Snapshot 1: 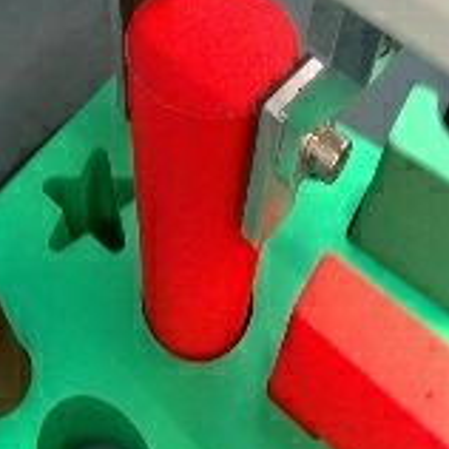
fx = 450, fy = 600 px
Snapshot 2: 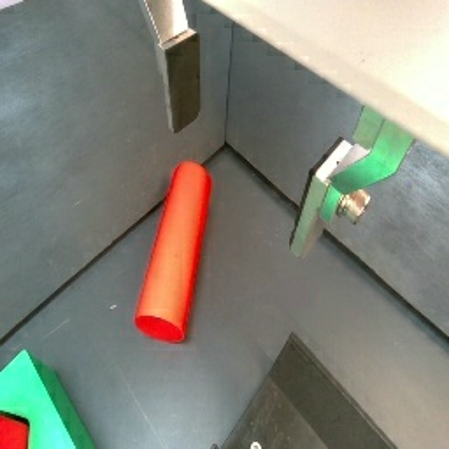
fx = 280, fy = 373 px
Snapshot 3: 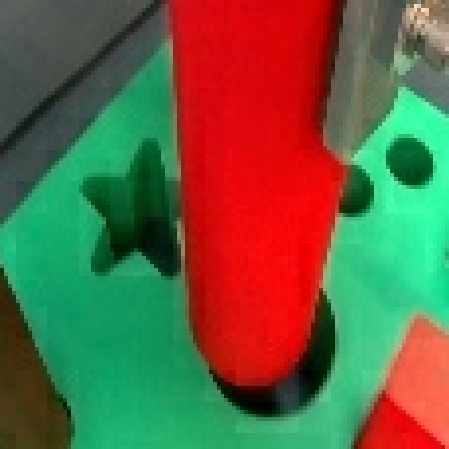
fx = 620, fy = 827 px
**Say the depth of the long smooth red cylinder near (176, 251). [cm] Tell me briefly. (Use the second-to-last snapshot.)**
Around 27.7cm.

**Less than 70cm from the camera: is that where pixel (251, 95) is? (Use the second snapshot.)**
yep

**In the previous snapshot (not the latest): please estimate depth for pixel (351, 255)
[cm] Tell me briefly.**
The depth is 33.0cm.

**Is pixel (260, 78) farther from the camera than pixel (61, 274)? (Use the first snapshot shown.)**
nope

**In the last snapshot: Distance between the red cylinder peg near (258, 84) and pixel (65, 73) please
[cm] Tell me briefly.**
Looks like 25.5cm.

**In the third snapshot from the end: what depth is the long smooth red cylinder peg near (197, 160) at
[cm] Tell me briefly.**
I'd estimate 12.6cm.

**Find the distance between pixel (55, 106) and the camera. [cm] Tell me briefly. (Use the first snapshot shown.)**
Somewhere near 31.3cm.

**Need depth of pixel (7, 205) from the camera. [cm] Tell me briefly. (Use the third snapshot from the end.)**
Somewhere near 22.3cm.

